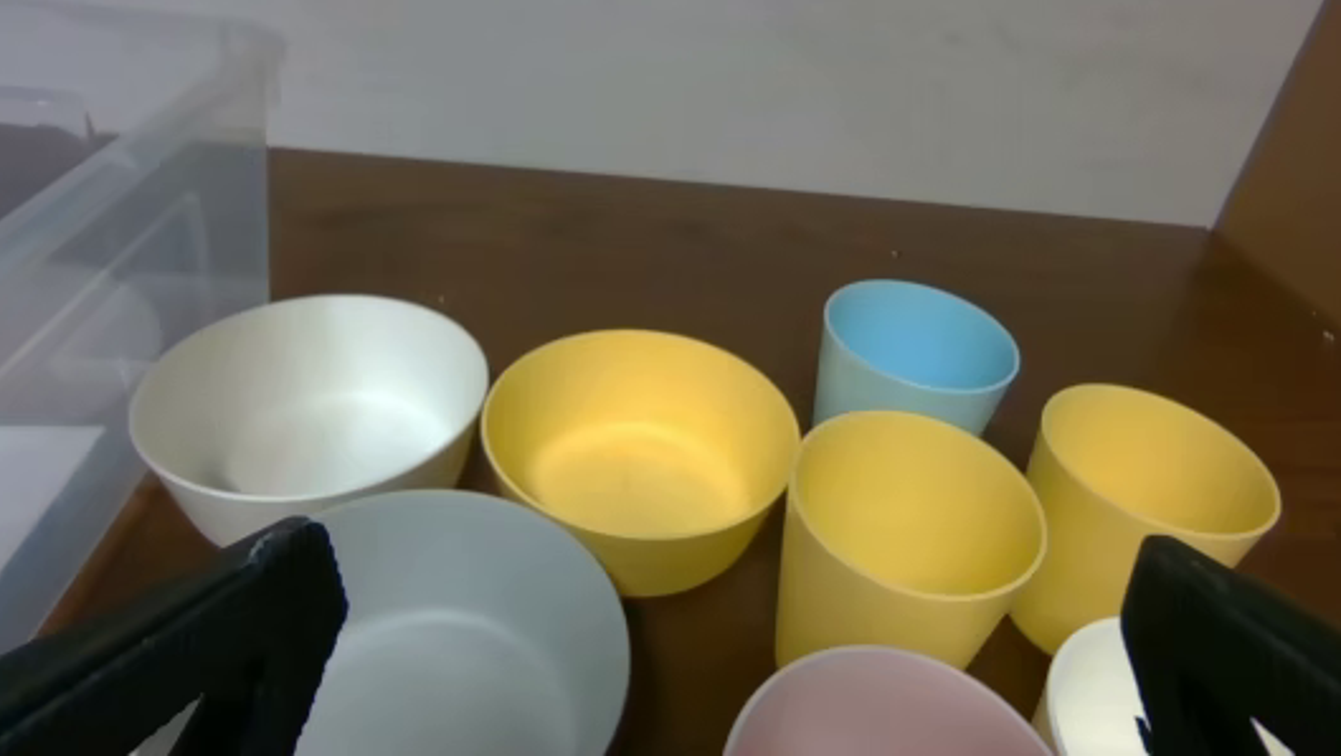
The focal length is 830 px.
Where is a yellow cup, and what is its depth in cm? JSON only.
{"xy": [916, 536], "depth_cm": 28.3}
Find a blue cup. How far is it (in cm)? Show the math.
Position in the image: (921, 353)
Opposite edges: (822, 351), (1017, 360)
Span in the image = sqrt((1017 - 822)^2 + (360 - 351)^2) = 195 px
Physical span ≈ 7.6 cm
Depth = focal length * physical span / span in the image = 830 * 7.6 / 195 = 32.3 cm
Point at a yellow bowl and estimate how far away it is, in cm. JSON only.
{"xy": [640, 430], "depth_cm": 36.6}
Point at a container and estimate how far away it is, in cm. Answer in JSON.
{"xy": [87, 105], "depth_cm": 35.4}
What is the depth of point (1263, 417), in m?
0.46
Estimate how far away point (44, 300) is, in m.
0.22
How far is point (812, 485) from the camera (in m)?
0.27
